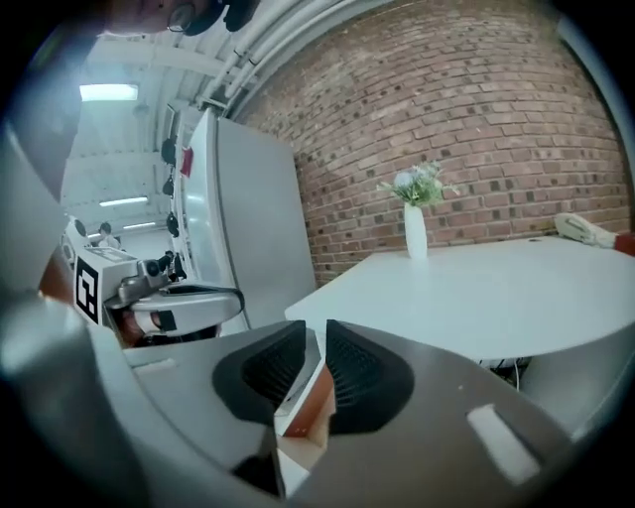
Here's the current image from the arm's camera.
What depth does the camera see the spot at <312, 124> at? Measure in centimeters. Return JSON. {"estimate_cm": 80.7}
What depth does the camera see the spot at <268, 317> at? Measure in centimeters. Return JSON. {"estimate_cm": 63.2}
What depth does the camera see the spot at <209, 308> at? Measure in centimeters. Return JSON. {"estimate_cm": 11.2}
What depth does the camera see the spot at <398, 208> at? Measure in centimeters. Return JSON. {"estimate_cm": 64.3}
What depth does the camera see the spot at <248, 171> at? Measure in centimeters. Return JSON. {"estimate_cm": 60.2}
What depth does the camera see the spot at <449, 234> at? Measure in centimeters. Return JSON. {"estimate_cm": 52.3}
